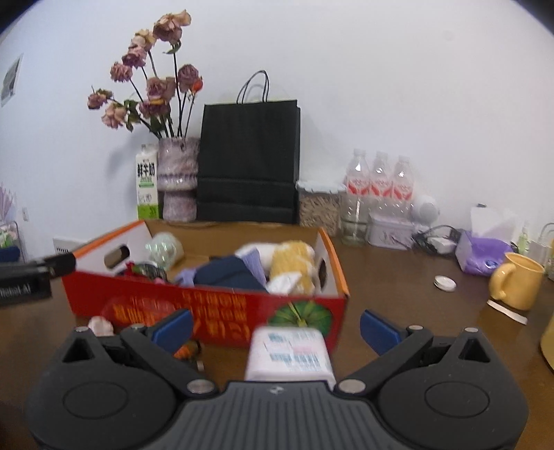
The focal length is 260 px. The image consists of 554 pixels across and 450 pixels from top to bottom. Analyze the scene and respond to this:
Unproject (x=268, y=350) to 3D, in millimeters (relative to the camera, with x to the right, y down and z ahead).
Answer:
(-7, 77, 189)

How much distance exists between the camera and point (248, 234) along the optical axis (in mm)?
439

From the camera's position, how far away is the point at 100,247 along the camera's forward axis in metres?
0.312

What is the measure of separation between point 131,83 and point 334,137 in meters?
0.748

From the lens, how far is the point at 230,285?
29.3cm

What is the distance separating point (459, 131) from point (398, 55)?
28.3 centimetres

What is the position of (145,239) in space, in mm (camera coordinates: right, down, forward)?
(-242, -20, 430)

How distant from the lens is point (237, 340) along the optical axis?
0.788 feet

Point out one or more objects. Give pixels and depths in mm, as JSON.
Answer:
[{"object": "white tissue pack", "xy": [289, 353], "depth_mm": 187}, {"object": "yellow-and-white plush toy", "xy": [291, 265], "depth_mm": 327}, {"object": "dark navy pouch", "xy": [225, 275], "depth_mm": 312}, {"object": "red cardboard box", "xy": [222, 308], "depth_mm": 225}]

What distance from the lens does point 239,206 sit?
0.639 metres

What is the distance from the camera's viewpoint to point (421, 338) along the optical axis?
0.077m

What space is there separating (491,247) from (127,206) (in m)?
1.125

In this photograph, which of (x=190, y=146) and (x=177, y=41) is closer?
(x=177, y=41)

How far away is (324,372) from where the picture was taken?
168 millimetres

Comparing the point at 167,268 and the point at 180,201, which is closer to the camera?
the point at 167,268

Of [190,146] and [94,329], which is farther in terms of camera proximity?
[190,146]

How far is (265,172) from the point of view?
1.976ft

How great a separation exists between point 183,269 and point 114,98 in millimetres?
814
